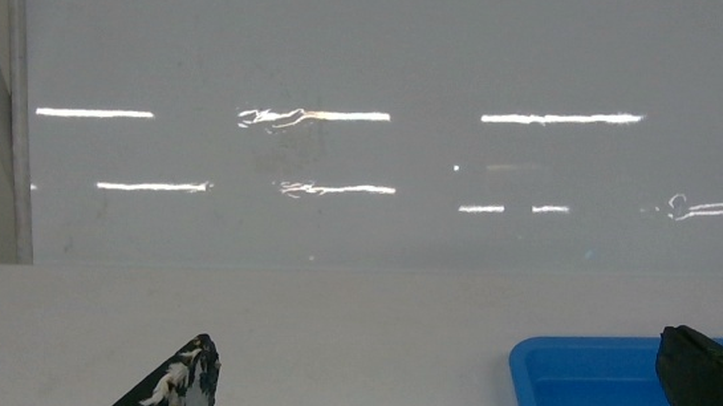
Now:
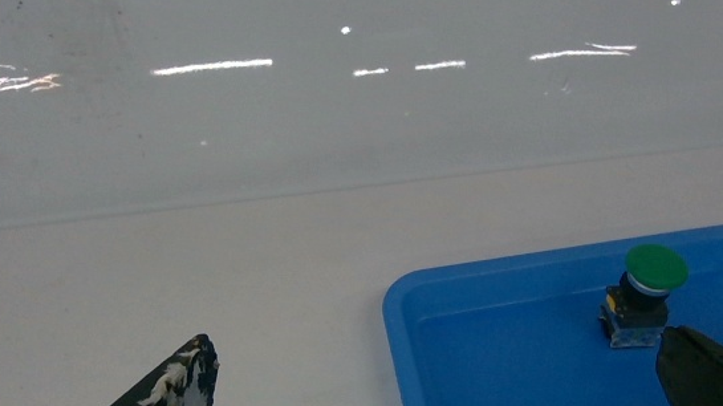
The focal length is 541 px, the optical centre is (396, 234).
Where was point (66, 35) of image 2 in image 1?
[288, 133]
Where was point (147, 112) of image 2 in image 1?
[331, 194]
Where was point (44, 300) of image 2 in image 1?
[236, 324]
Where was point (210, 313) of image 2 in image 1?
[360, 351]
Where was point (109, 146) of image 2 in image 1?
[297, 217]
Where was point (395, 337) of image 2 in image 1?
[520, 383]
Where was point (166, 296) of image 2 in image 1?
[328, 334]
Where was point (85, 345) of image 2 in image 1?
[265, 360]
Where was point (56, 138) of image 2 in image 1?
[261, 207]
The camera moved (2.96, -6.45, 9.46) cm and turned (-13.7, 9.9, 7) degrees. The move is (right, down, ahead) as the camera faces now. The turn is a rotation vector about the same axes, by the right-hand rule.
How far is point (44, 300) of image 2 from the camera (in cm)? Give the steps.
In image 1: (236, 324)
Lens distortion: small
Corrected for the turn = (236, 324) rotated by (13.7, -9.9, -7) degrees = (136, 221)
Shift in x = 136 − 44 = 92 px
Pixels from centre = 136 − 396 = -260 px
Depth = (focal length × move right − pixels from centre × move ahead) / shift = (541 × 2.96 − (-260) × 9.46) / 92 = (1601.36 − (-2459.6)) / 92 = 4060.96 / 92 = 44.1 cm
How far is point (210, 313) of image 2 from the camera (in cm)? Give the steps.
In image 1: (360, 351)
Lens distortion: small
Corrected for the turn = (360, 351) rotated by (13.7, -9.9, -7) degrees = (273, 230)
Shift in y = 230 − 313 = -83 px
Pixels from centre = 230 − 234 = -4 px
Depth = (focal length × move down − pixels from centre × move ahead) / shift = (541 × (-6.45) − (-4) × 9.46) / (-83) = (-3489.45 − (-37.84)) / (-83) = -3451.61 / (-83) = 41.6 cm
